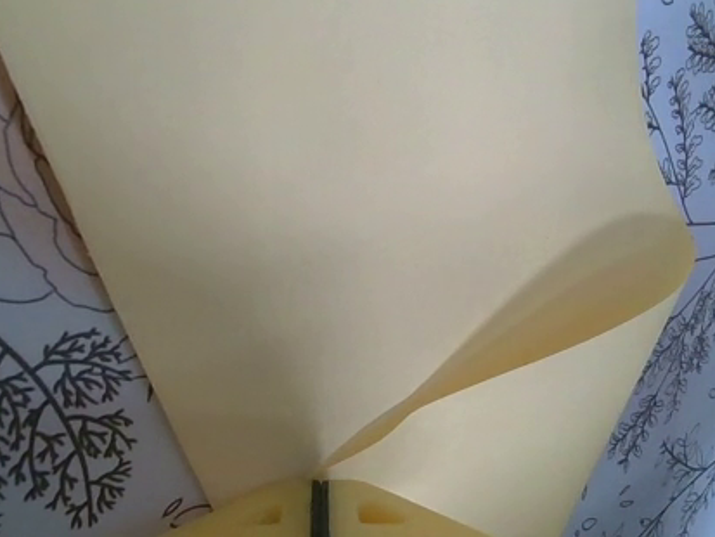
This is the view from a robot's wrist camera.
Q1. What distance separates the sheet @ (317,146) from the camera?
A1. Roughly 8.2 centimetres

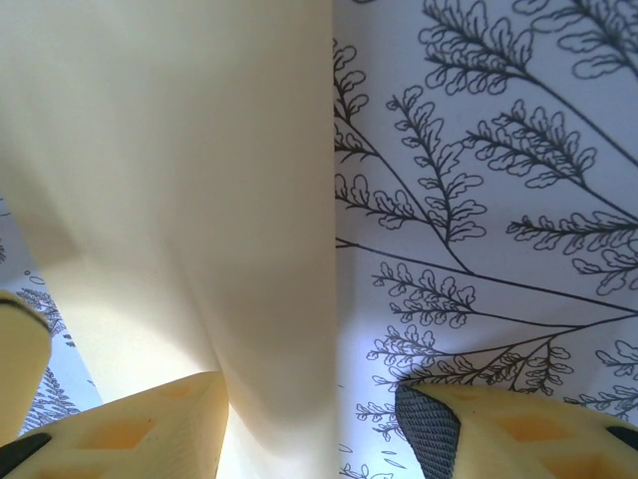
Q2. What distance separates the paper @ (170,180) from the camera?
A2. Roughly 7.6 centimetres

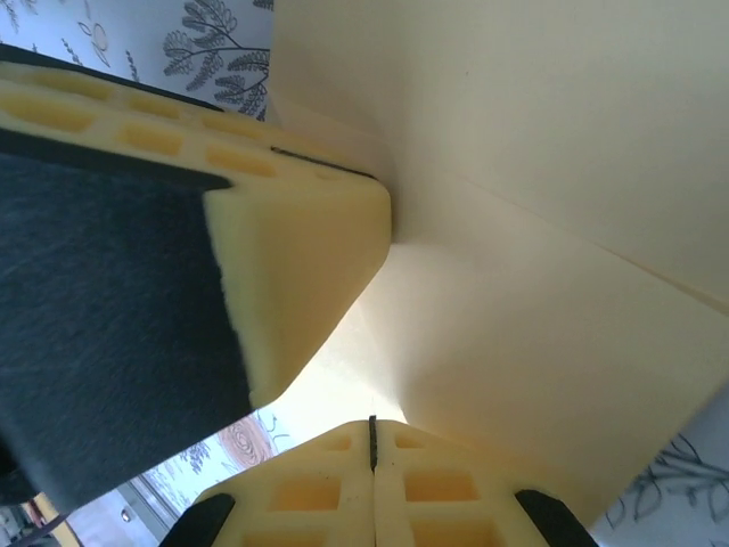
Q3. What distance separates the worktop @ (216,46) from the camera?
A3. Roughly 10.2 centimetres

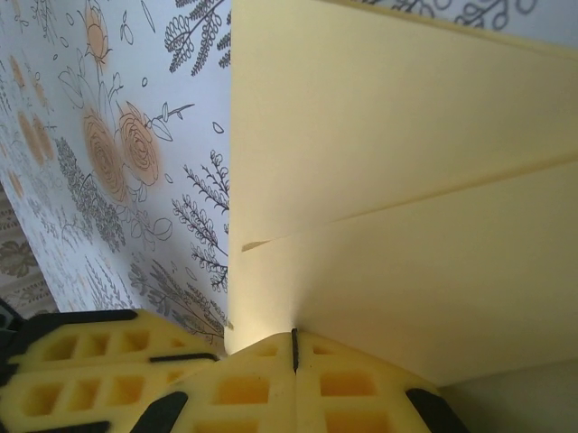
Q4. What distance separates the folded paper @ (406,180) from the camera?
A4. Roughly 5.6 centimetres

